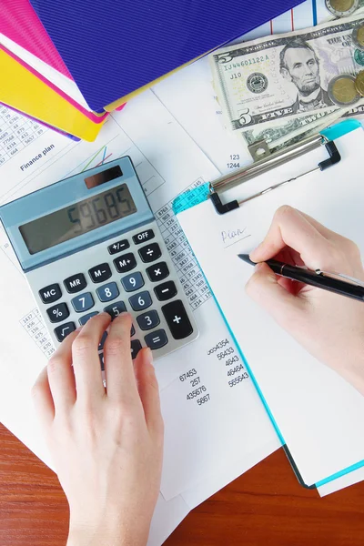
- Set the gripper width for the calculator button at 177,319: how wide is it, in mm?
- 17 mm
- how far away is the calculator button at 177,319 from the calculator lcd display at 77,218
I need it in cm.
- 11.1 cm
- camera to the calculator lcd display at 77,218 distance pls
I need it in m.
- 0.606 m
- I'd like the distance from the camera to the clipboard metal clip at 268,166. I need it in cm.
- 62.0 cm
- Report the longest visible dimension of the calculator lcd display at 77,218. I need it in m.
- 0.091 m
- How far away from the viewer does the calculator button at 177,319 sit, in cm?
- 60.5 cm
